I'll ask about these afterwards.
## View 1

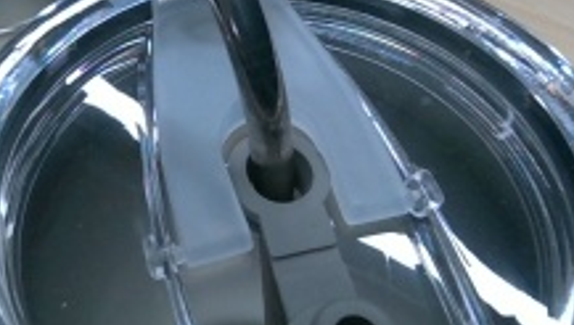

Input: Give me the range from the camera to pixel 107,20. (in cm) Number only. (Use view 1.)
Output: 8.7
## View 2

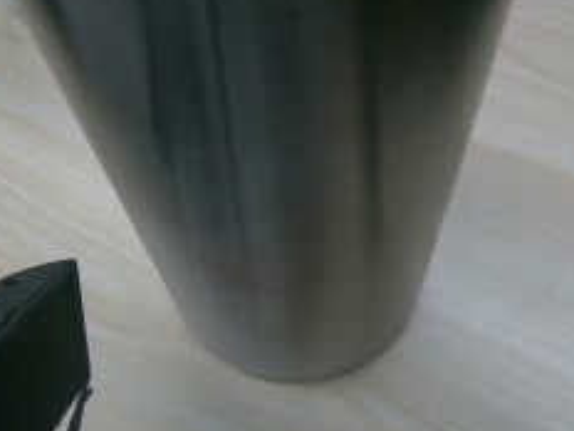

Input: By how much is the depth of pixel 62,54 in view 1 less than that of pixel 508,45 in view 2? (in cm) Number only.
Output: 17.3
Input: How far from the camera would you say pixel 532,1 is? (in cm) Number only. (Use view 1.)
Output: 43.6
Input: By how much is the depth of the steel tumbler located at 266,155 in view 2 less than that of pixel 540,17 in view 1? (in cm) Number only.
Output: 33.4
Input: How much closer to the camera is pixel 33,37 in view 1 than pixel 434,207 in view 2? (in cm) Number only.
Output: 4.3
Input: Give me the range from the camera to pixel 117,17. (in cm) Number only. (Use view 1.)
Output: 8.8
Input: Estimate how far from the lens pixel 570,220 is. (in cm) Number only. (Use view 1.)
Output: 8.1
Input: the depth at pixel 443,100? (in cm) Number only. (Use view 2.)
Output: 9.6
